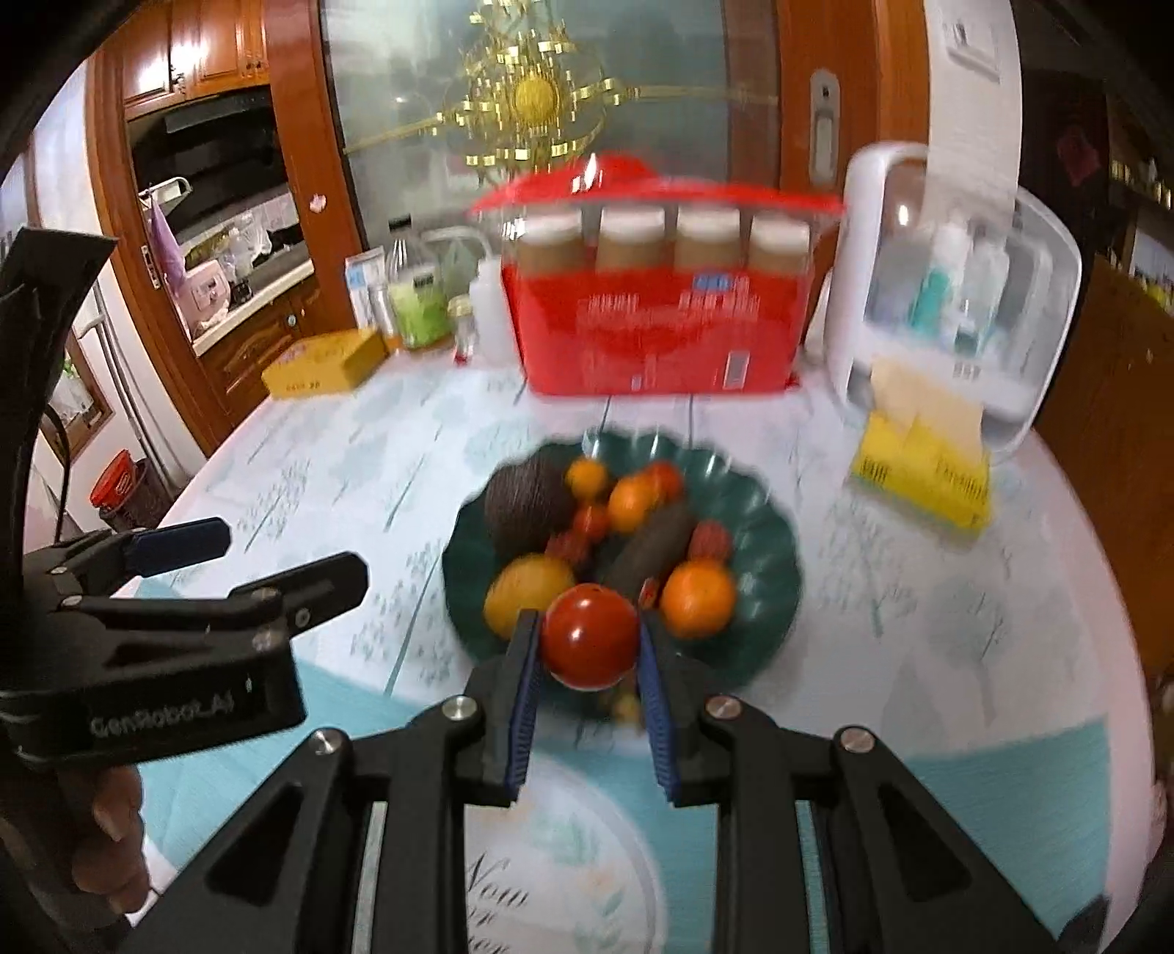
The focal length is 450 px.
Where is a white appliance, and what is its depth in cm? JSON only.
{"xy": [878, 170], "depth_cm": 23.0}
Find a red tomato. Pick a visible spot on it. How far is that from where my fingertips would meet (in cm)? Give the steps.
Where the fingertips would meet: at (592, 628), depth ≈ 12.9 cm
Red tomato: at (588, 643), depth ≈ 10.6 cm
Ahead = object depth − fingertip depth = 10.6 − 12.9 = -2.3 cm
Right of the fingertips ≈ -0.1 cm
Down from the fingertips ≈ -0.3 cm
Straight-line distance = √(ahead² + right² + down²) = √((-2.3)² + (-0.1)² + (-0.3)²) = 2.3 cm
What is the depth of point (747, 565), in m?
0.29
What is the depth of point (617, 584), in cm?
26.0
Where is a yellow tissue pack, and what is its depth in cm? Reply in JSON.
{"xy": [336, 362], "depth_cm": 49.5}
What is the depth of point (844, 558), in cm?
29.8
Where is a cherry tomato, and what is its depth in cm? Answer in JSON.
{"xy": [666, 478], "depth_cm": 32.6}
